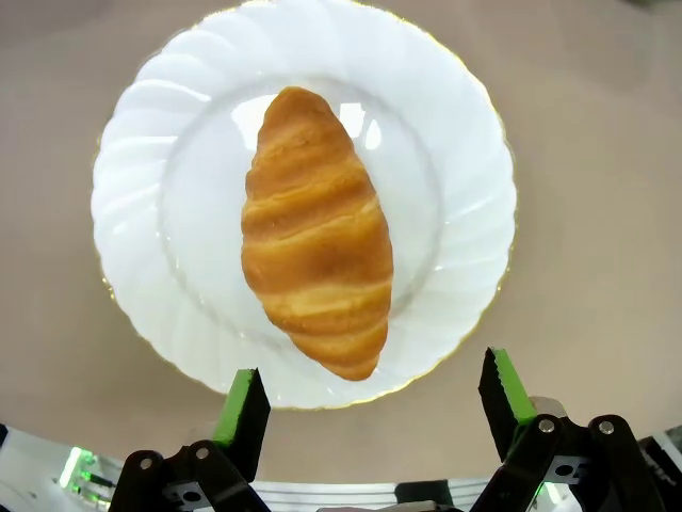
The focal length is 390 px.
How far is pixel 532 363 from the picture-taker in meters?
0.248

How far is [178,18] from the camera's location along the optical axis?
0.506 feet

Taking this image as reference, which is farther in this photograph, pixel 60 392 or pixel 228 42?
pixel 60 392

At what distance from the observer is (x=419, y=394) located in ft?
0.823

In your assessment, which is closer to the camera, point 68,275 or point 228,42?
point 228,42

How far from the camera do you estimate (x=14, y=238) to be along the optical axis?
0.626 ft

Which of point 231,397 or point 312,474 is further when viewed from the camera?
point 312,474

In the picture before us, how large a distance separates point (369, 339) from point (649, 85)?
239mm

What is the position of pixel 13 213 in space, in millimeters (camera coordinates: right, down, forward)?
(-214, -31, 185)

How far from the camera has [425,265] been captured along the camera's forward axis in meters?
0.202

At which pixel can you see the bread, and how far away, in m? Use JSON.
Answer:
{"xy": [317, 272], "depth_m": 0.157}

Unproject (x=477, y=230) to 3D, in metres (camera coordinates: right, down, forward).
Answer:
(0.071, -0.016, 0.193)

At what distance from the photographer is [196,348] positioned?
21.2cm

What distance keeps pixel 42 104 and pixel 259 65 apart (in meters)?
0.136

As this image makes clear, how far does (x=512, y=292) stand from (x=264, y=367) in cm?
15.7

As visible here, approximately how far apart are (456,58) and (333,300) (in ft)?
0.437

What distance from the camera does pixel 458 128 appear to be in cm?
17.2

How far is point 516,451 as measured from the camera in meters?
0.085
